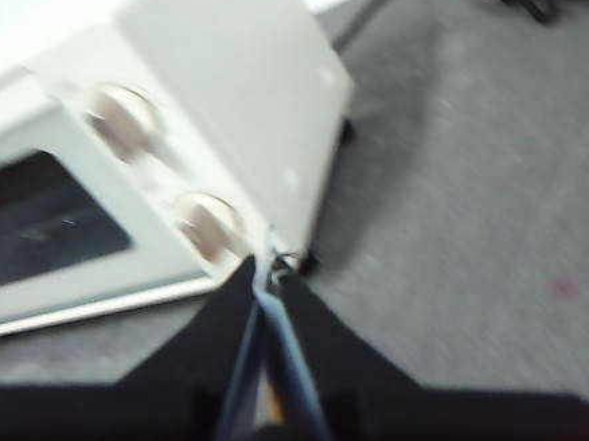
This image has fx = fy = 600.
fingertip-to-cream-white toaster oven seen at x=114, y=153 distance: 0.191 m
